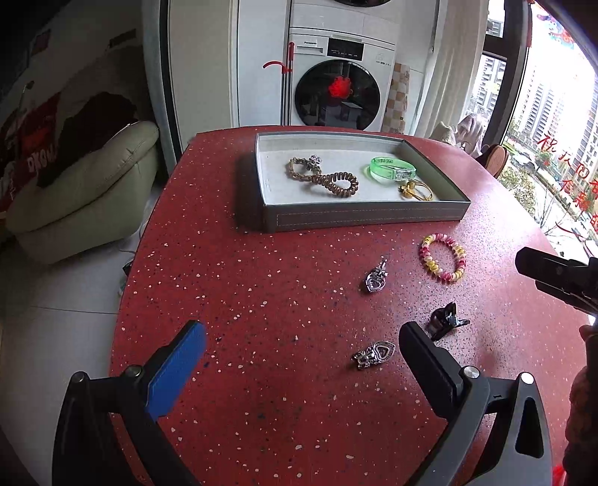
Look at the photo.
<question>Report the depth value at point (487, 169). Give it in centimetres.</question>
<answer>68.5 cm.</answer>
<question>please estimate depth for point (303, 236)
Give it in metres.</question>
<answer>0.242 m.</answer>
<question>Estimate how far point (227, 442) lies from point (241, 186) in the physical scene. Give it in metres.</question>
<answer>0.294 m.</answer>
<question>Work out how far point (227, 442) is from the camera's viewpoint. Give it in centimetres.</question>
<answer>11.5 cm.</answer>
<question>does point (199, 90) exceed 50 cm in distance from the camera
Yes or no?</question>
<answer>Yes.</answer>
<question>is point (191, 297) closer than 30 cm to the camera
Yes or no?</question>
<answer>Yes.</answer>
